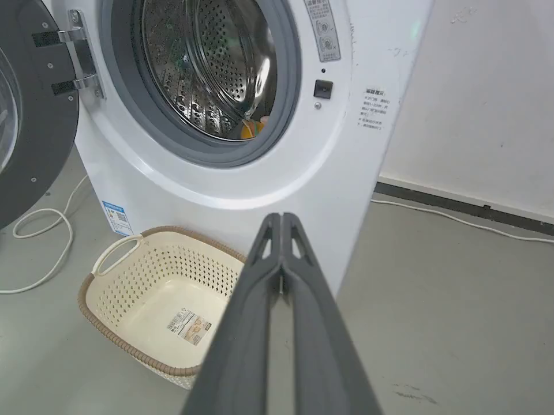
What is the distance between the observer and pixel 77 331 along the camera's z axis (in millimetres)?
582

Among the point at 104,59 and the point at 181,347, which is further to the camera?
the point at 181,347

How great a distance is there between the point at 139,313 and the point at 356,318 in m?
0.48

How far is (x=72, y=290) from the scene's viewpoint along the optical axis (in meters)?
0.65

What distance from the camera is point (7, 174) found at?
427mm

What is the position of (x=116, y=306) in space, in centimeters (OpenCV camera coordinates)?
(-33.1, 20.5, 57.2)

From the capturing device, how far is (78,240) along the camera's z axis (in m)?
0.78

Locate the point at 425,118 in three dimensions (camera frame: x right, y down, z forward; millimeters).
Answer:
(429, -258, 812)

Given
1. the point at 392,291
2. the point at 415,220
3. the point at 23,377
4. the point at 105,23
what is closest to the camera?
the point at 105,23

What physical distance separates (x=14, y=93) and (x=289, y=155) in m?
0.39

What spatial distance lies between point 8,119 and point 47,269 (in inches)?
19.64

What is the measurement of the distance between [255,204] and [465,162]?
2.286 ft

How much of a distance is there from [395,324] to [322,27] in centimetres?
60.7

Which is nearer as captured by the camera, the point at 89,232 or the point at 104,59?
the point at 104,59

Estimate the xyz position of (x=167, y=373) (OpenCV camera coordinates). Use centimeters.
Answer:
(-15.7, 23.9, 39.9)

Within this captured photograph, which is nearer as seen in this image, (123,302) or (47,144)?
(47,144)

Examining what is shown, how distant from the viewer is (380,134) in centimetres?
35.2

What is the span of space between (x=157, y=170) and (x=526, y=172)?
3.232 feet

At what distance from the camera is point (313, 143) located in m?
0.41

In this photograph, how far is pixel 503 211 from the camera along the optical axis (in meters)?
0.87

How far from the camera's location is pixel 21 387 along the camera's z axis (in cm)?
49.5

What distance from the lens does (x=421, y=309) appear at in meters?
0.67

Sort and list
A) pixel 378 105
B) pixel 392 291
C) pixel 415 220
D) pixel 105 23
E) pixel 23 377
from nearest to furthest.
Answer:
pixel 378 105 < pixel 105 23 < pixel 23 377 < pixel 392 291 < pixel 415 220
